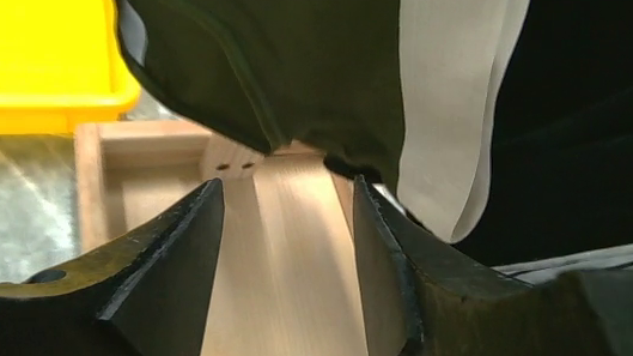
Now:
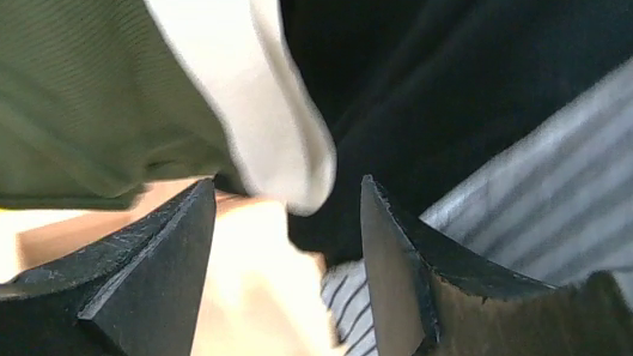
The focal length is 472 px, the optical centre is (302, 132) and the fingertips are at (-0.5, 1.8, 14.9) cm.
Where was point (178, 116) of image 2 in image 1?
[363, 106]
